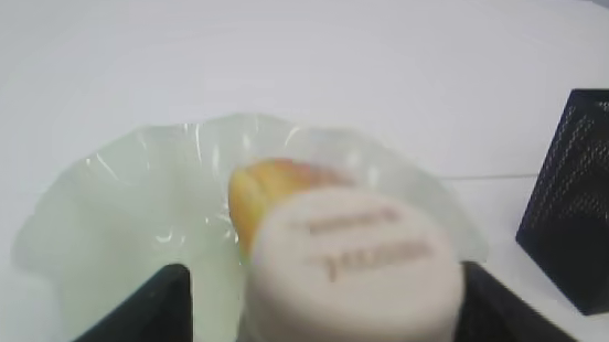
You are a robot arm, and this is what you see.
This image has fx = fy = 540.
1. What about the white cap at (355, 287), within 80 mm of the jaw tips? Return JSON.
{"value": true}
